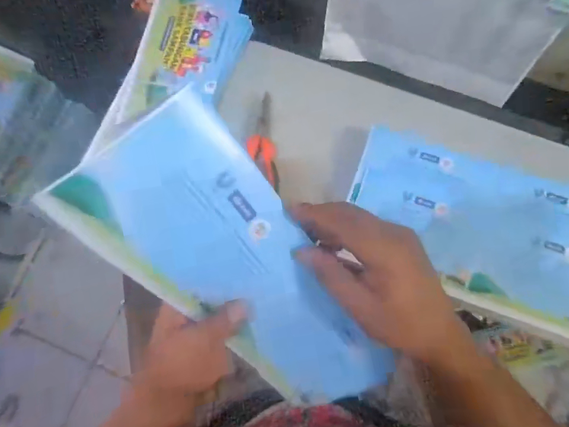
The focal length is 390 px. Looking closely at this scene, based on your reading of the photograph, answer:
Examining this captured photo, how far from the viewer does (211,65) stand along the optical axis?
51.6cm

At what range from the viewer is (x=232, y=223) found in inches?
9.97

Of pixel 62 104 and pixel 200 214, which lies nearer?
pixel 200 214

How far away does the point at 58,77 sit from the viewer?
986 millimetres

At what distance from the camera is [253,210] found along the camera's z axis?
0.847 feet

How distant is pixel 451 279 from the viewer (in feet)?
1.525

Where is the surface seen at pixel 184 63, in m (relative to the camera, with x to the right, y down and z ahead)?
(-0.133, -0.198, 0.521)

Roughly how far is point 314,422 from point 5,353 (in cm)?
105.6

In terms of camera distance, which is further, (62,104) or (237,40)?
(62,104)

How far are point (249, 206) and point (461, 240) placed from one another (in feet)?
1.060

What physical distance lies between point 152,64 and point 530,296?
550 millimetres

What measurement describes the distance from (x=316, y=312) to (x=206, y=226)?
4.68 inches

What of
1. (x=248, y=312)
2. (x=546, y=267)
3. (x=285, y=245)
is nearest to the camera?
(x=285, y=245)

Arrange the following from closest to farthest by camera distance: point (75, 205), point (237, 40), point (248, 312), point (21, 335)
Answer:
point (75, 205), point (248, 312), point (237, 40), point (21, 335)

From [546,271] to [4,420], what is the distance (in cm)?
134.2

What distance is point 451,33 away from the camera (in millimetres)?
553

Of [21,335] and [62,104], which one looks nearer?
[62,104]

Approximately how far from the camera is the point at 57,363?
1203 millimetres

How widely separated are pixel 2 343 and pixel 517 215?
1.301 metres

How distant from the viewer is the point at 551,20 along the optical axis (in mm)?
484

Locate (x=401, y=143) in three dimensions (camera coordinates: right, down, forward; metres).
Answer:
(0.147, -0.087, 0.495)

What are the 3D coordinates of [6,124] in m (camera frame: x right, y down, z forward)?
(-0.655, -0.211, 0.930)

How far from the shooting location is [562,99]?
2.100 feet
